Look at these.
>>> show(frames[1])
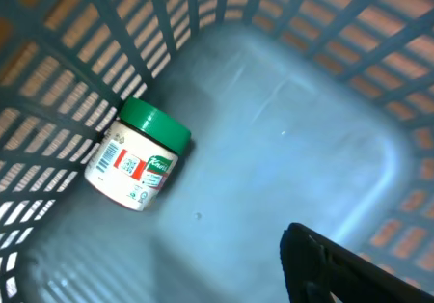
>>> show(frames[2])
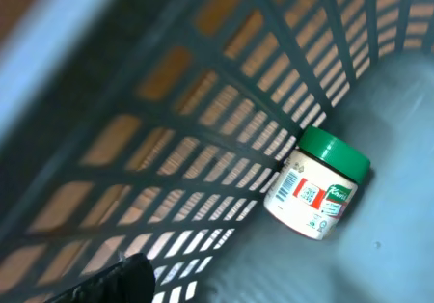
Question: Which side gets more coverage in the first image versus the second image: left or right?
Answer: Right.

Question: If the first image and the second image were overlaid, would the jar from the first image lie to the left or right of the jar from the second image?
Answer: Left.

